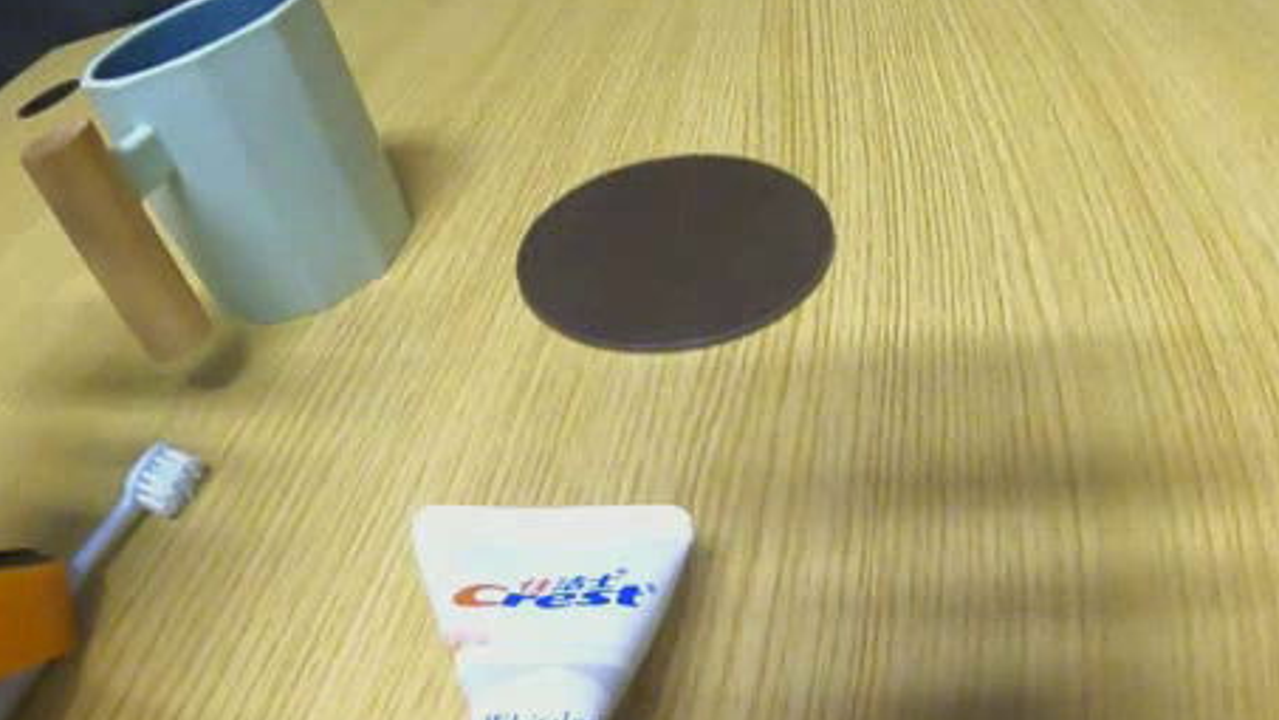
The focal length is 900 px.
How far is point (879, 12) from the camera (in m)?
0.356
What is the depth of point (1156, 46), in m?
0.294
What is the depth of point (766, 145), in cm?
29.4
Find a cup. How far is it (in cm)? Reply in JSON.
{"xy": [235, 139], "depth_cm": 23.7}
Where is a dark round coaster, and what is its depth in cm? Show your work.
Pixel: (673, 252)
Edges: (521, 279), (830, 227)
Span in the image = √((830 − 521)² + (279 − 227)²) = 313 px
True span ≈ 9.3 cm
Distance = focal length × true span / span in the image = 900 × 9.3 / 313 = 26.7 cm
